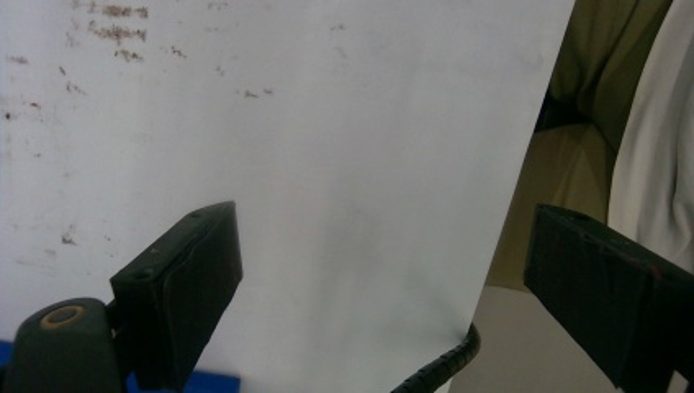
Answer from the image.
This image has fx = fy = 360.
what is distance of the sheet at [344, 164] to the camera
20.9 cm.
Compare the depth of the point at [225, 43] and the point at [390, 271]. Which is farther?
The point at [390, 271].
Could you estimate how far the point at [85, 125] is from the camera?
20.1 cm.
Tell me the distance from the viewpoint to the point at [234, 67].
19.6 cm.
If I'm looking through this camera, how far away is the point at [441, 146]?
20.8 cm.
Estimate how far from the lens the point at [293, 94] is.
20.0 cm.
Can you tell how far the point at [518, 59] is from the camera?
19.9 cm.
